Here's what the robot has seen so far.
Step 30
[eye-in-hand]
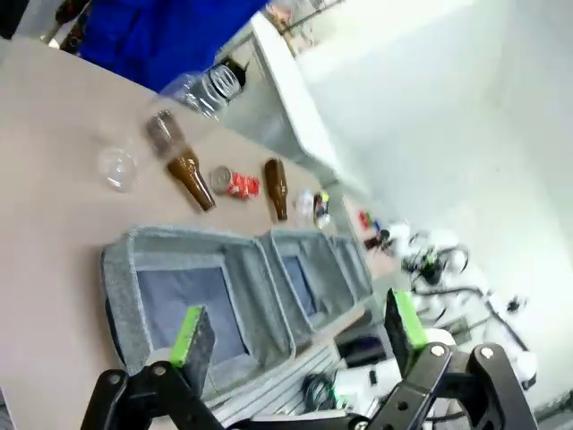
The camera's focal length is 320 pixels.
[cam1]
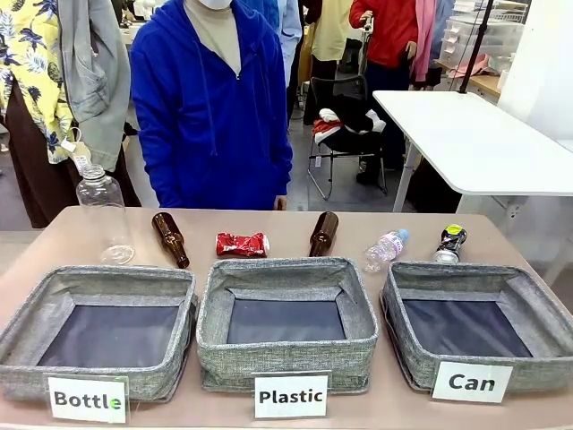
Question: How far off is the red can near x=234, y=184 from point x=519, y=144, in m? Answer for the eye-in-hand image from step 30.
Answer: 3.93 m

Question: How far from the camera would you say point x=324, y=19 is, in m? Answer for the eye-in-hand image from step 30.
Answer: 2.45 m

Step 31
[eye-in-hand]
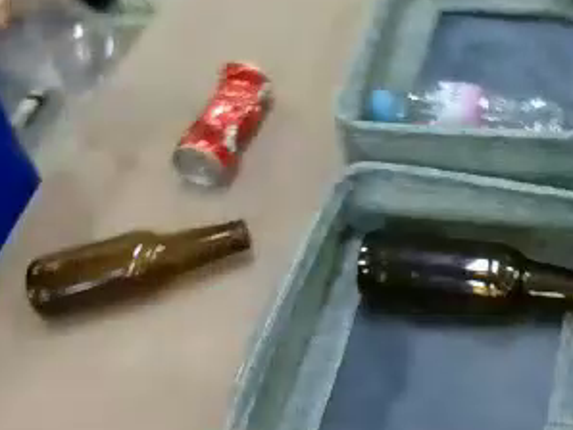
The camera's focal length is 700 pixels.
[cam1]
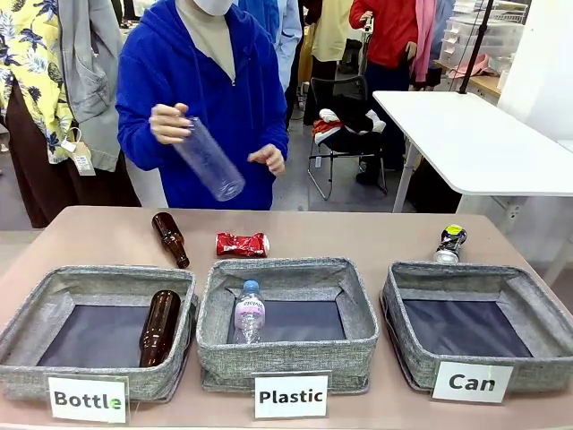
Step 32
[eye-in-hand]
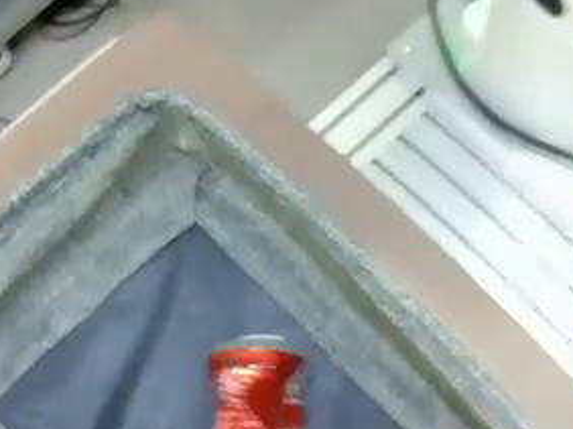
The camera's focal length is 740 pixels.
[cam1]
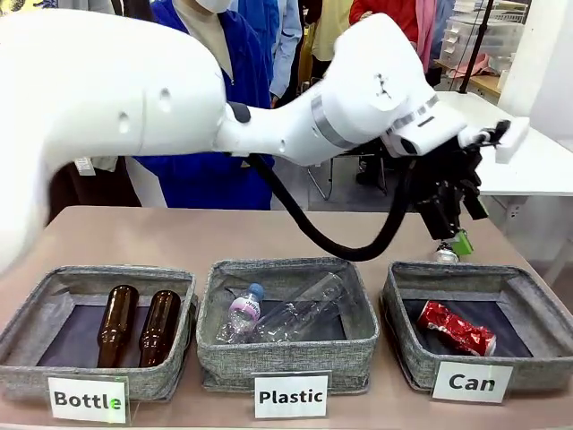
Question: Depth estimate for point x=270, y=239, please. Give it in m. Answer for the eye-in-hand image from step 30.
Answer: 0.60 m

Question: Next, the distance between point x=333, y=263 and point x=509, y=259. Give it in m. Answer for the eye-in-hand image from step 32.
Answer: 0.25 m

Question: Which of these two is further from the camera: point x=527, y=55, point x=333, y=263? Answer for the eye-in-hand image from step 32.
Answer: point x=527, y=55

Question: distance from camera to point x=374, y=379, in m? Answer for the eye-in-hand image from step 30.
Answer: 0.94 m

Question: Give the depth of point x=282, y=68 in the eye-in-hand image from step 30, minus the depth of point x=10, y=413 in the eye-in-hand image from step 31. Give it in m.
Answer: 1.14 m

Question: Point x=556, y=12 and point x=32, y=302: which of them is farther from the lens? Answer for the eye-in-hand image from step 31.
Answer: point x=556, y=12

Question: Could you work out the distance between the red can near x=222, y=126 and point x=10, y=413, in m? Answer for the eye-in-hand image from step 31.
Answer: 0.32 m

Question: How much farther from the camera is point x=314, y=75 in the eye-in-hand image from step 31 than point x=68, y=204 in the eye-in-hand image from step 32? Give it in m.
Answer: 0.33 m

